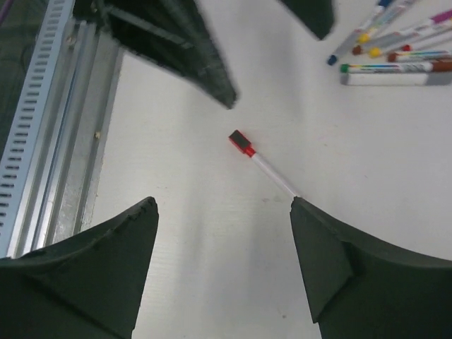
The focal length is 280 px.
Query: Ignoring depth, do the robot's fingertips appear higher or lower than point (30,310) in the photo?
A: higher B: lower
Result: A
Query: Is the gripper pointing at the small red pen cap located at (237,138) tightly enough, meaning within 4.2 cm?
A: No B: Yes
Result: A
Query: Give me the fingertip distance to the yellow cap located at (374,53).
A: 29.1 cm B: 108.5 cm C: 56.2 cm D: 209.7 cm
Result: A
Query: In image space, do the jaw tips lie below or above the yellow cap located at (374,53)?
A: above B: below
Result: B
